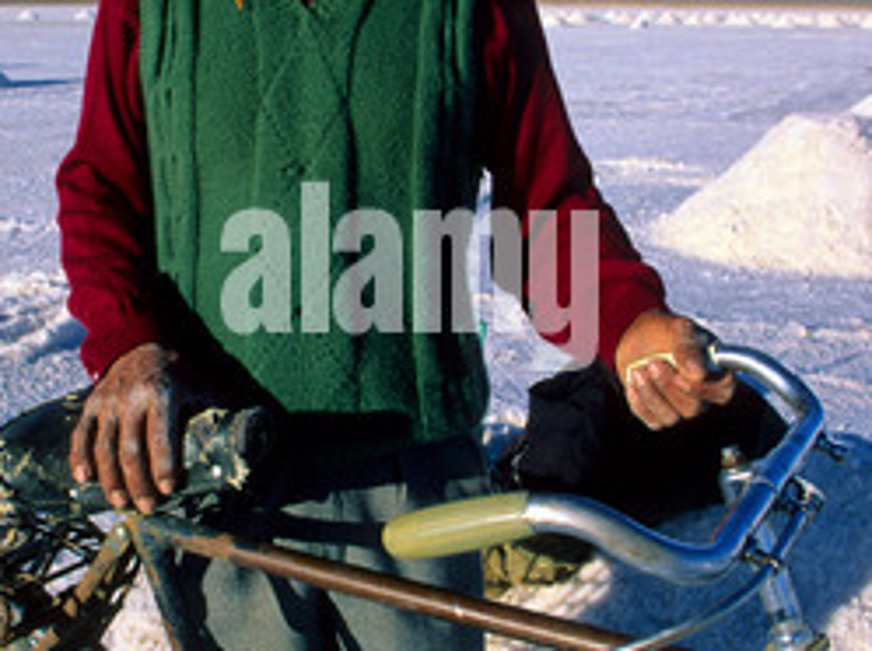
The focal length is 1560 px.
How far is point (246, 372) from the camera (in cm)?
149.1
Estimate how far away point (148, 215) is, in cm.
156.9
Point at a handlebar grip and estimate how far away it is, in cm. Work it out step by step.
Position in the image: (460, 526)
Edge pixels: (383, 540), (527, 516)
Apparent size = √((527 - 383)² + (540 - 516)²) = 146 px
Real size ≈ 10.7 cm
Depth = focal length × real size / apparent size = 1560 × 10.7 / 146 = 114.3 cm
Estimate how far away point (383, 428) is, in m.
1.484
